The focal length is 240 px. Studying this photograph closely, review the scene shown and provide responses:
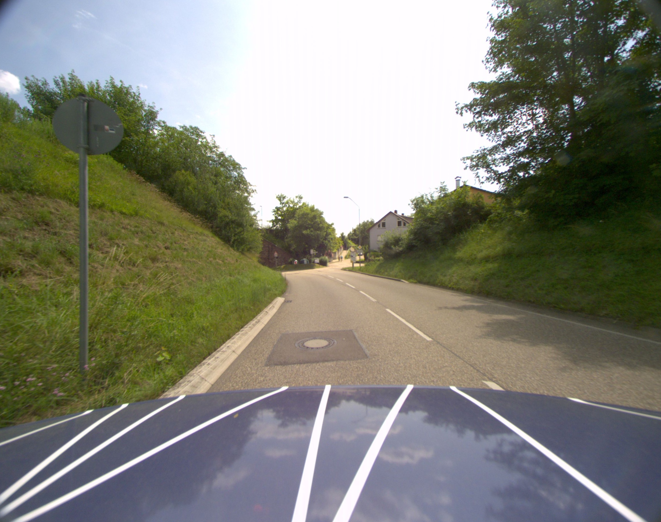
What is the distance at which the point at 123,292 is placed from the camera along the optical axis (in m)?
4.49

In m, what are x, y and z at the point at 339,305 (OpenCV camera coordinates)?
(0.35, 1.66, 9.03)

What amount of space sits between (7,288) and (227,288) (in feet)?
16.7

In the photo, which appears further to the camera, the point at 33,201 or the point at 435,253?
the point at 435,253

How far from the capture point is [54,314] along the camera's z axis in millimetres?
3291

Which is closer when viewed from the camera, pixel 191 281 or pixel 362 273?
pixel 191 281

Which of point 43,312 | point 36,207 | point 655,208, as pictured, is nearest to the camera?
point 43,312

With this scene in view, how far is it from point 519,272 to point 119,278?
12.1m

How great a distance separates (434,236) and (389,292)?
7.81 metres

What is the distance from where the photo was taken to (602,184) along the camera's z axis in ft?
27.6

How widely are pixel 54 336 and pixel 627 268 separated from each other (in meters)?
11.2

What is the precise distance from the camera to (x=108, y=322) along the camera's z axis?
10.0 ft

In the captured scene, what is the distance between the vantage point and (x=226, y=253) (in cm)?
1445

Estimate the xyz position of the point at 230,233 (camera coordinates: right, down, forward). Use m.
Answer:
(-7.16, -1.96, 17.25)

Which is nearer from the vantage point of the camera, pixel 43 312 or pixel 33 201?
pixel 43 312

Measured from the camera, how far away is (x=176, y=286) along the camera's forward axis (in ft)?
20.1

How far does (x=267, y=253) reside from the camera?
52444 millimetres

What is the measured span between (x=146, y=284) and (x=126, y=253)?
150 centimetres

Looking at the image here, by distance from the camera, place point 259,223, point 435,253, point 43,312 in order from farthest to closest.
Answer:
point 259,223, point 435,253, point 43,312

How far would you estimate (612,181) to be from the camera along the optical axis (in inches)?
331

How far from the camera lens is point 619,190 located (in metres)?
8.21

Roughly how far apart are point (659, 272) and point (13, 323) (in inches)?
456

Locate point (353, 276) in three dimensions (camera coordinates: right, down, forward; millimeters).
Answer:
(2271, 1510, 24037)
